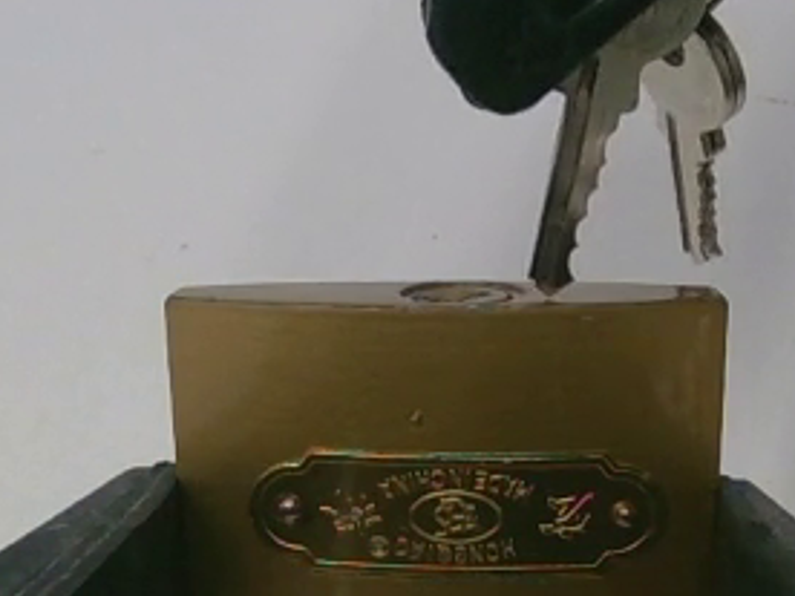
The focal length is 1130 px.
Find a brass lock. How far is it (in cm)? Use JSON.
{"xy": [453, 482], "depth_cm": 13.2}
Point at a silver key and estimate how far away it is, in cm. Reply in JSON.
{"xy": [606, 87], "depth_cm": 12.4}
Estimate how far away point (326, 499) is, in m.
0.134
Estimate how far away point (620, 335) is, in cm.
12.9
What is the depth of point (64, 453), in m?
0.315
